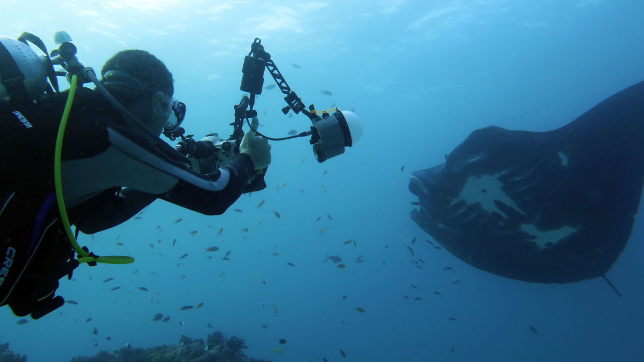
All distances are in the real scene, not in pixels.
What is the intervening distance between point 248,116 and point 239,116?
0.09m

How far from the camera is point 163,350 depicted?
15.2 m

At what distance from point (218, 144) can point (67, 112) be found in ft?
4.76

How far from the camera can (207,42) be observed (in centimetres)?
2630

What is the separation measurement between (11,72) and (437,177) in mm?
10682

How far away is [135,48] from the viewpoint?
2.47 m

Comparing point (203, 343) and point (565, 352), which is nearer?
point (203, 343)

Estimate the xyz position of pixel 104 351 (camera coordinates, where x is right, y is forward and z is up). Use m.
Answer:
(-12.17, 17.20, -9.49)

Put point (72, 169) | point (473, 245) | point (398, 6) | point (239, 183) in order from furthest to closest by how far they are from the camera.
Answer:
1. point (398, 6)
2. point (473, 245)
3. point (239, 183)
4. point (72, 169)

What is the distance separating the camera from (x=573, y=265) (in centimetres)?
1096

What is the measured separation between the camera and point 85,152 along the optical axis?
177cm

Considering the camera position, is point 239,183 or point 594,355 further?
point 594,355

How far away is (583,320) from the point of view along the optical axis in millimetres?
37385

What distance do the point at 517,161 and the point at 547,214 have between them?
6.49 ft

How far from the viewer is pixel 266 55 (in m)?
3.24

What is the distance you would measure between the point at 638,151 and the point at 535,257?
14.3 ft

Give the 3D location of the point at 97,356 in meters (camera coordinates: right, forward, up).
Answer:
(-12.15, 16.67, -9.49)

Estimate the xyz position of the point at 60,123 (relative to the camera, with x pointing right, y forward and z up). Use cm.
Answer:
(-147, 168, 32)

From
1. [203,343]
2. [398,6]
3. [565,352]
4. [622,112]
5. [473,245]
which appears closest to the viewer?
[622,112]

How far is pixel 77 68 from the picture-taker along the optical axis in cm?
217

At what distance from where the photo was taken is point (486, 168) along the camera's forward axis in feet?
32.3

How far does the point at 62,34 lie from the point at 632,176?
499 inches

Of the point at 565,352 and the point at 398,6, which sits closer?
the point at 398,6
